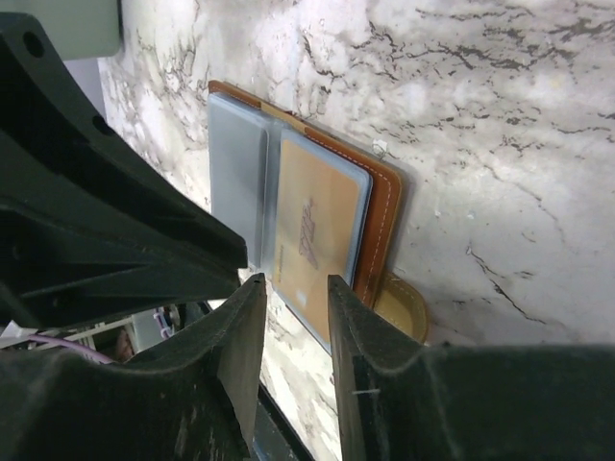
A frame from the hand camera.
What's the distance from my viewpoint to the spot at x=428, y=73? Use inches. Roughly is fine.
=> 5
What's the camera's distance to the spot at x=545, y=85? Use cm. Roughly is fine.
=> 9
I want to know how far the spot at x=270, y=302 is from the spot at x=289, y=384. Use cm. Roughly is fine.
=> 6
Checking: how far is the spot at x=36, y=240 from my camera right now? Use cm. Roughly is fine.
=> 13
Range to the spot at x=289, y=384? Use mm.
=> 255
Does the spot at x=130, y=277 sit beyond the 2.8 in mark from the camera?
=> Yep.
